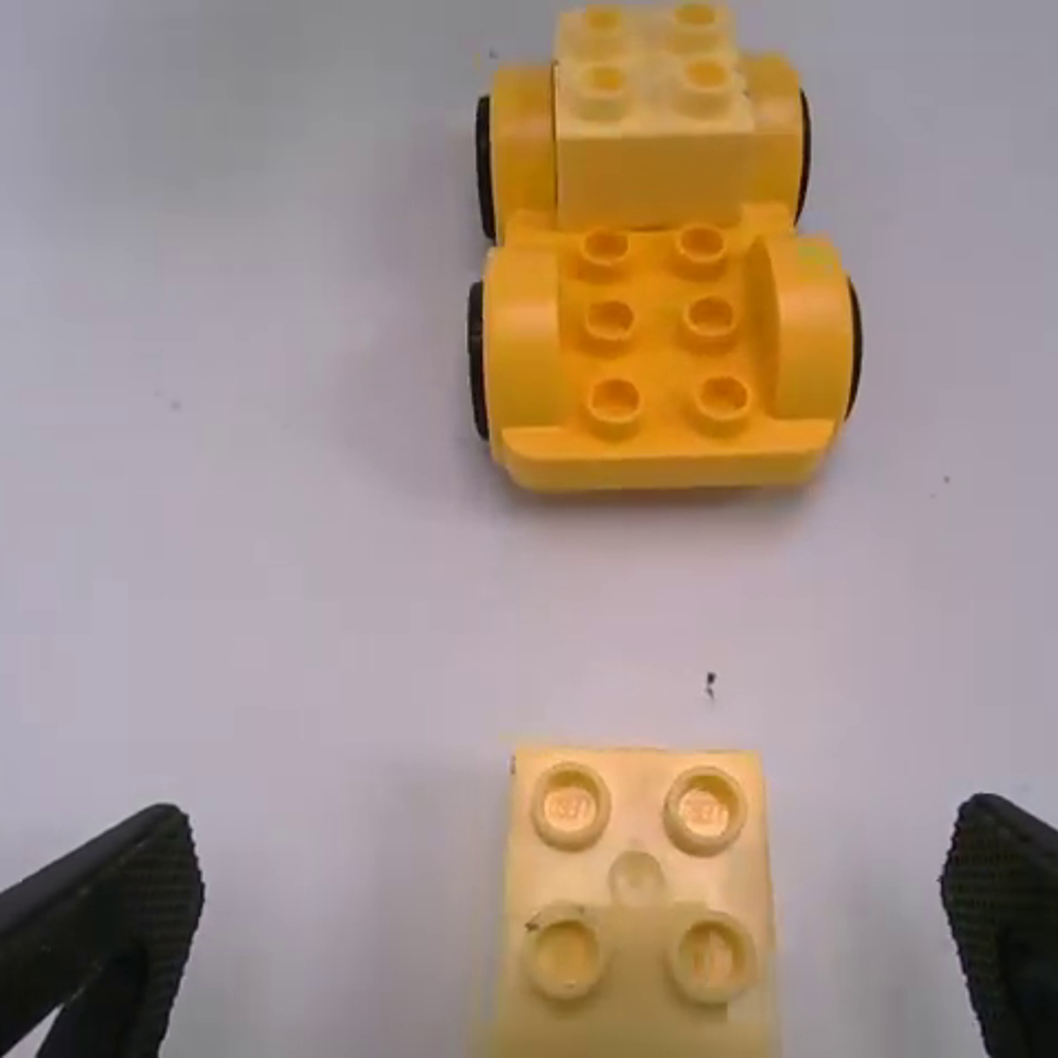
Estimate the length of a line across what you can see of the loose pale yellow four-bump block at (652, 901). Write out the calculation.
Actual span ≈ 3.2 cm
Edges: (503, 901), (772, 901)
Span in the image = 772 − 503 = 269 px
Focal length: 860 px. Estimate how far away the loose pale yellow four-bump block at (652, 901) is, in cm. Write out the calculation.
Depth = focal length × actual span ÷ span in the image = 860 × 3.2 ÷ 269 = 10.2 cm
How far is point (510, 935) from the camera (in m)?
0.099
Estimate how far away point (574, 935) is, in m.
0.099
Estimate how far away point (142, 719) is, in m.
0.132
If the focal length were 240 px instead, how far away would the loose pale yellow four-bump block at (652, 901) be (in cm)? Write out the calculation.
Depth = focal length × actual span ÷ span in the image = 240 × 3.2 ÷ 269 = 2.9 cm
